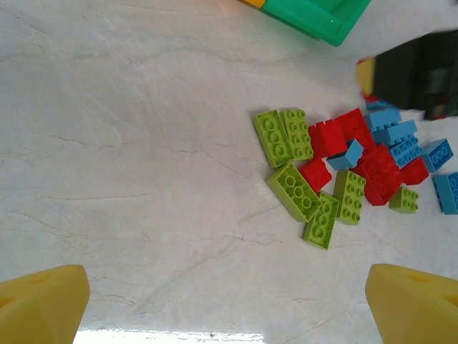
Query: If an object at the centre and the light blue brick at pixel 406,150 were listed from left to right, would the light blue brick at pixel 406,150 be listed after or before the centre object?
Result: after
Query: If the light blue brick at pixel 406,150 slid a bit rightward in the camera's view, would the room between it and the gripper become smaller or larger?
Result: larger
